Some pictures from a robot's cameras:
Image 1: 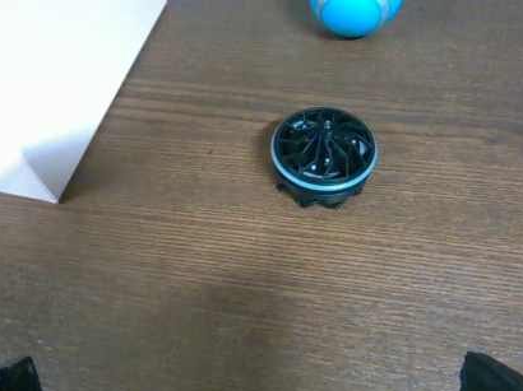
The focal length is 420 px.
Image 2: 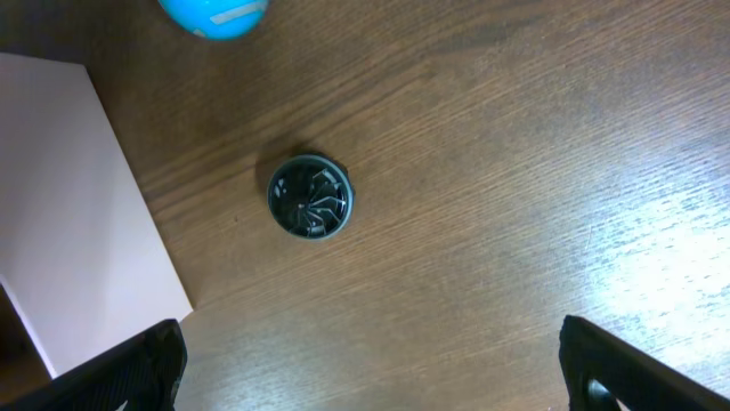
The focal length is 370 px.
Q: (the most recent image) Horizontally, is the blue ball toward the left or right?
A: left
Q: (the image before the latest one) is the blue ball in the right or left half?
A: right
